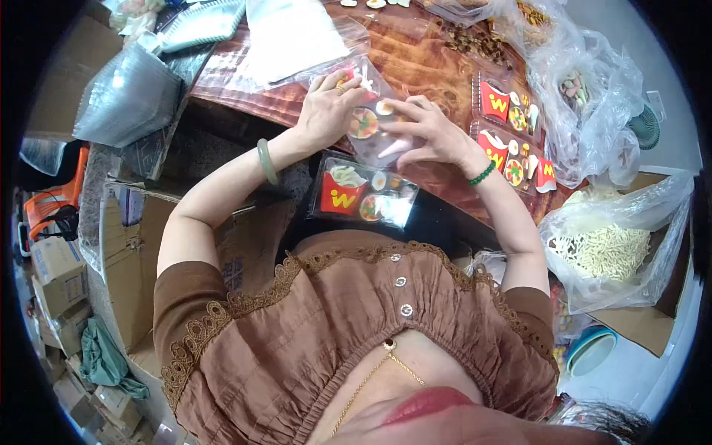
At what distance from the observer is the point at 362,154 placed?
362 mm

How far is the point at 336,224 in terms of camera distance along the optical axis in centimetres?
43.5

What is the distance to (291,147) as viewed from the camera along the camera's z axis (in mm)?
285

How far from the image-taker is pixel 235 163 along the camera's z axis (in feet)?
0.889

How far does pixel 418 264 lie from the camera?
0.754 ft

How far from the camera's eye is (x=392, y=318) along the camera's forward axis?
0.193 metres

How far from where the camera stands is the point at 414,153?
1.099ft

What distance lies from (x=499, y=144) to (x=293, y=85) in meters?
0.402

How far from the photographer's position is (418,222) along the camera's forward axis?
51.8 cm

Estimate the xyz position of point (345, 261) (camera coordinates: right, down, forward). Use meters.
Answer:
(-0.017, 0.035, 0.232)

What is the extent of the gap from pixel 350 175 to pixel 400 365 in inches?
12.68

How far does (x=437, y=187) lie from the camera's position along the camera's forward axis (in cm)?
39.4

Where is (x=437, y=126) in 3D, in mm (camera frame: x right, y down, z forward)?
(112, -150, 302)

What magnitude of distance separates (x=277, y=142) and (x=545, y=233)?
618mm

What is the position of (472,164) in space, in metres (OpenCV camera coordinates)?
(0.176, -0.099, 0.320)

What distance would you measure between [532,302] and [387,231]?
319 mm

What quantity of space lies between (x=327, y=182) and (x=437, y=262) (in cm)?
23.9
